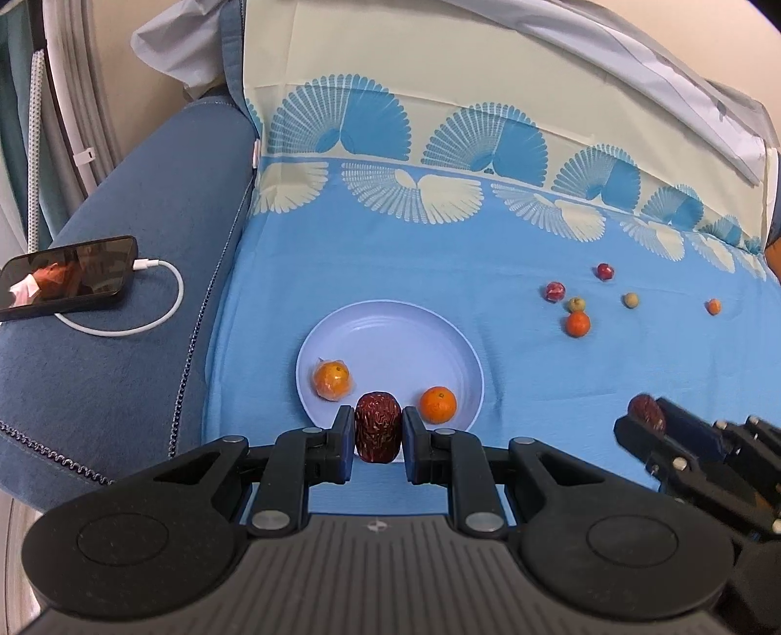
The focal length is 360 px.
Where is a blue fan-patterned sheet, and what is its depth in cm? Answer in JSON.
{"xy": [462, 232], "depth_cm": 59.5}
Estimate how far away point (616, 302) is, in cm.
53.1
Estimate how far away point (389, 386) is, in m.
0.395
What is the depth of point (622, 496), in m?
0.058
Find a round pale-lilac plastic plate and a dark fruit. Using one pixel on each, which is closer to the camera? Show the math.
Round pale-lilac plastic plate: pixel (400, 349), depth ≈ 42.4 cm
Dark fruit: pixel (378, 411), depth ≈ 14.0 cm
Compare the depths: 14.0 < 42.4
Answer: dark fruit
